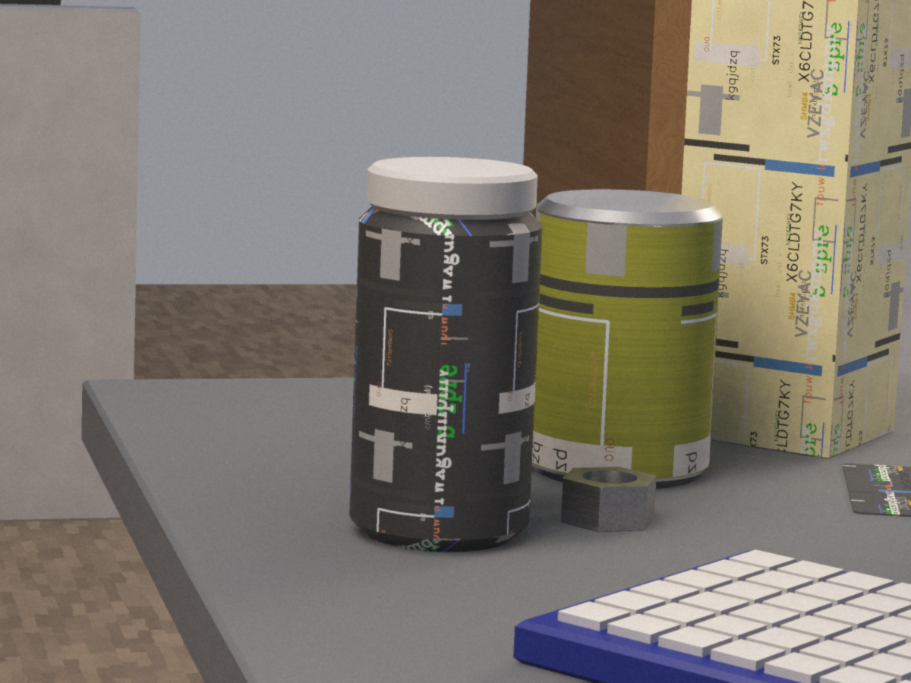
**Question:** At what distance from the camera does the nut at pixel (608,498) appear, in centimetres? Number only.
**Answer:** 106.5

**Question:** How far is the spot at pixel (507,413) from where the picture was taken, in centimetres? Number only.
**Answer:** 102.3

**Question:** which is deeper the spot at pixel (538,162) or the jar at pixel (446,354)
**Answer:** spot at pixel (538,162)

**Question:** Give the depth of the can at pixel (626,333) relative to the camera. Report lengths in centimetres. Number only.
**Answer:** 112.0

**Question:** What is the true 3D distance from the jar at pixel (446,354) to the can at pixel (626,333), in centimetres? Number only.
**Answer:** 13.1

